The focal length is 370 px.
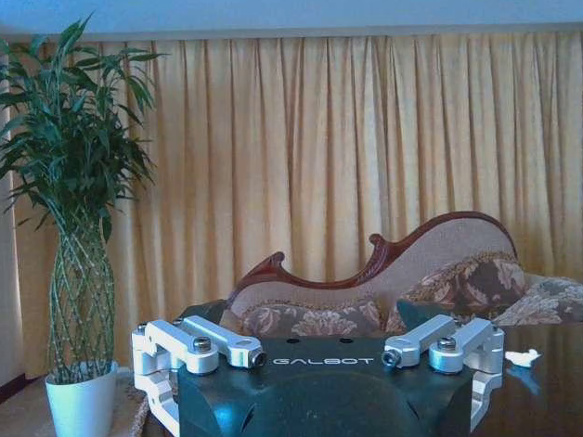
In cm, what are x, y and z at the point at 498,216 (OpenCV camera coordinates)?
(149.6, -1.3, 261.5)

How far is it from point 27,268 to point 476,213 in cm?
293.1

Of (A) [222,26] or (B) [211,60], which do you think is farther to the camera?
(B) [211,60]

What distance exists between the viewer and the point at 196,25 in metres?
2.267

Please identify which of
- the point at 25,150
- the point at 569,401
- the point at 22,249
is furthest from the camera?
the point at 22,249

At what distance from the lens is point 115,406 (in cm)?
215.4

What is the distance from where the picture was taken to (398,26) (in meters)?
2.400

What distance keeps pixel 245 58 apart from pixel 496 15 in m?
1.640

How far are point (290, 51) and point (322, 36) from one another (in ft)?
0.831

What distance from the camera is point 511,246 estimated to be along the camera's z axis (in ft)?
6.781

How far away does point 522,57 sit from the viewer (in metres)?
2.681

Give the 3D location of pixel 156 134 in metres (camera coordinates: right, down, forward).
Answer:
(-0.940, -0.589, 2.548)

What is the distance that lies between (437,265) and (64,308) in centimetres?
197.1

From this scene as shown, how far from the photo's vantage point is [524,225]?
8.801 ft

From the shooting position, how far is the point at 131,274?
2.514 metres

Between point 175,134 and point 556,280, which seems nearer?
point 556,280

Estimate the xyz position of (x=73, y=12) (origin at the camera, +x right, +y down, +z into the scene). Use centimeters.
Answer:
(-122.6, -116.1, 205.8)

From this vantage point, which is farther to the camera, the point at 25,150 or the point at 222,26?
the point at 222,26

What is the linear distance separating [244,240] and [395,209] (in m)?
1.103

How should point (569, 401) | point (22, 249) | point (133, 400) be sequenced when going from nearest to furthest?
1. point (569, 401)
2. point (133, 400)
3. point (22, 249)

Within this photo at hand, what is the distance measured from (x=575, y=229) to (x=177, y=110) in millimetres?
3019

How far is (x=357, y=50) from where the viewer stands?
2592 millimetres

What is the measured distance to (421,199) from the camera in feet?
8.689
